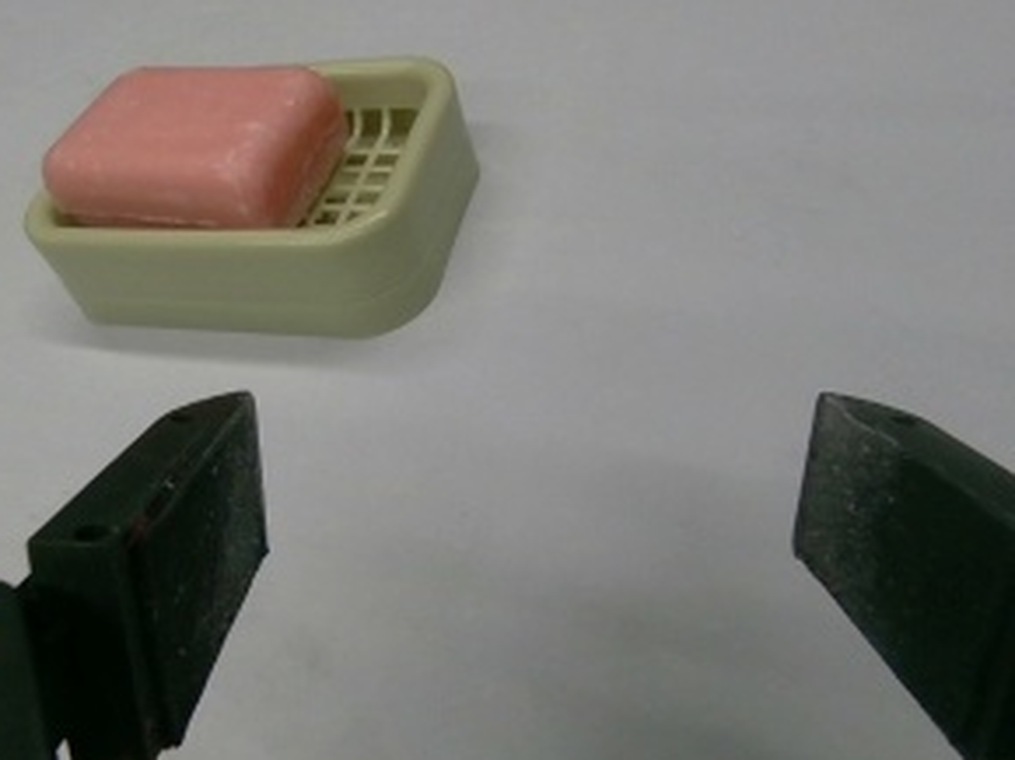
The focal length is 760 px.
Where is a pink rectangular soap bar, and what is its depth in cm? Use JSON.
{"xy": [197, 145], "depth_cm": 20.2}
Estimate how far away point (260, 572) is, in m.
0.175
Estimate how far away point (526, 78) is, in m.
0.270
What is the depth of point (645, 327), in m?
0.193
